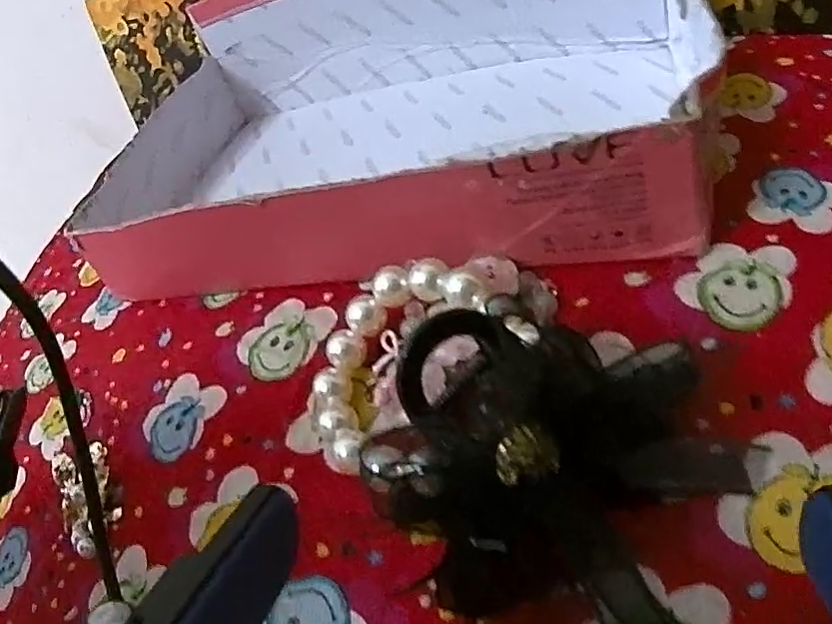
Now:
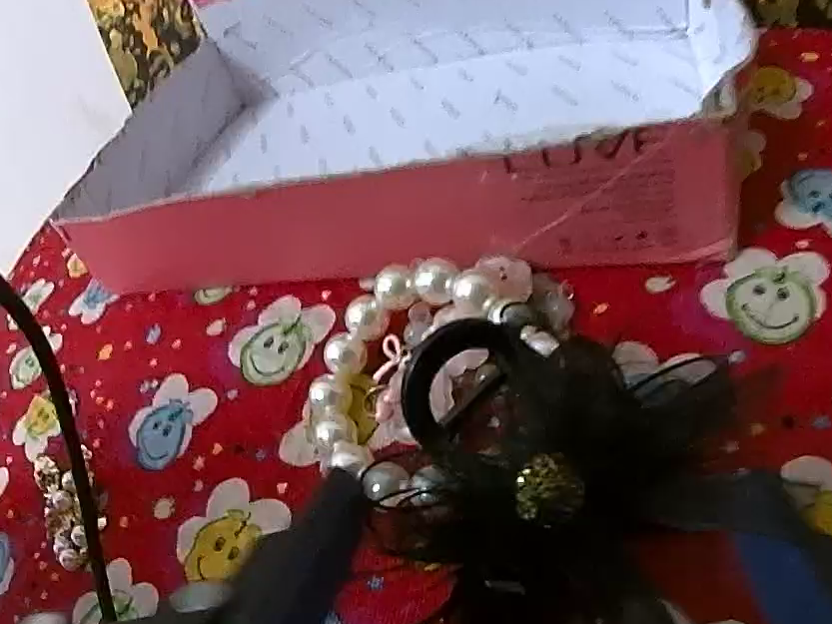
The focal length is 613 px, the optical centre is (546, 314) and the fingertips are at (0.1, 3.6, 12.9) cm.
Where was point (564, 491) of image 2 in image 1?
[541, 458]
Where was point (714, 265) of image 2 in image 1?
[688, 259]
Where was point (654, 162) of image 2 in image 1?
[627, 165]
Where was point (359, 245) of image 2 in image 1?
[356, 248]
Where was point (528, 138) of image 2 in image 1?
[510, 146]
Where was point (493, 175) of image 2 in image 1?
[480, 181]
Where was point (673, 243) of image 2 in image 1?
[648, 240]
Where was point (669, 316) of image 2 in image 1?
[645, 308]
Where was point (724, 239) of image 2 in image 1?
[697, 235]
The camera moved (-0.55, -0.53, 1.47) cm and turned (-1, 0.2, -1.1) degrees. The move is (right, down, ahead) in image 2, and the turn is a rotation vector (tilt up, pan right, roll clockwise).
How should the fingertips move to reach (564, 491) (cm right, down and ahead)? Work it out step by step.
In image 1: (541, 458)
Lens distortion: small
Without the rotation = (541, 458) rotated by (1, -0.2, 1.1) degrees = (536, 447)
Shift in y = 447 - 491 = -44 px
Pixels from centre = 447 - 314 = 133 px
Depth = (focal length × move down - pixels from centre × move ahead) / shift = (613 × (-0.53) - 133 × 1.47) / (-44) = (-324.89 - 195.51) / (-44) = -520.4 / (-44) = 11.8 cm
Right of the camera = (x - centre x) × depth / focal length = (564 - 546) × 11.8 / 613 = 0.3 cm
Down from the camera = (y - centre y) × depth / focal length = (491 - 314) × 11.8 / 613 = 3.4 cm
Offset = (right, down, depth) - fingertips = (0.3, 3.4, 11.8) - (0.1, 3.6, 12.9) = (0.2, -0.2, -1.1) cm
Between the fingers? yes
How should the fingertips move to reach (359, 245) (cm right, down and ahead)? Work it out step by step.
In image 1: (356, 248)
Lens distortion: too large to triangulate
Estimated depth ≈ 19.4 cm
Right of the camera ≈ -6.1 cm
Down from the camera ≈ -2.3 cm
Offset = (right, down, depth) - fingertips = (-6.1, -2.3, 19.4) - (0.1, 3.6, 12.9) = (-6.2, -5.9, 6.5) cm
Between the fingers? no
